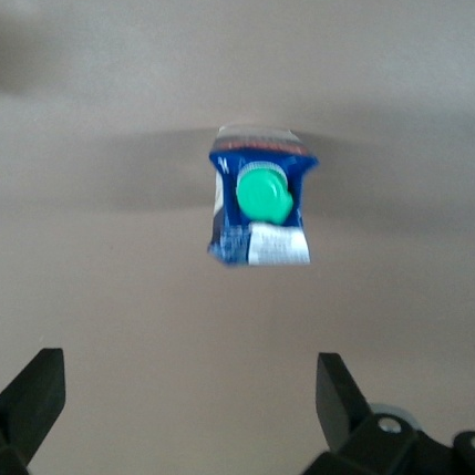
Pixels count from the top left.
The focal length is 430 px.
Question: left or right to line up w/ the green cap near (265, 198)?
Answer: Right, that's it.

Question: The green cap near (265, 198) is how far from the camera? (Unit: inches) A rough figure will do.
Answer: 10 inches from the camera.

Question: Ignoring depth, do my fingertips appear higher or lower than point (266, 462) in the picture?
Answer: The fingertips are higher in the picture.

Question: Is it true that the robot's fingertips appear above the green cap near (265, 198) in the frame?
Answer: No.

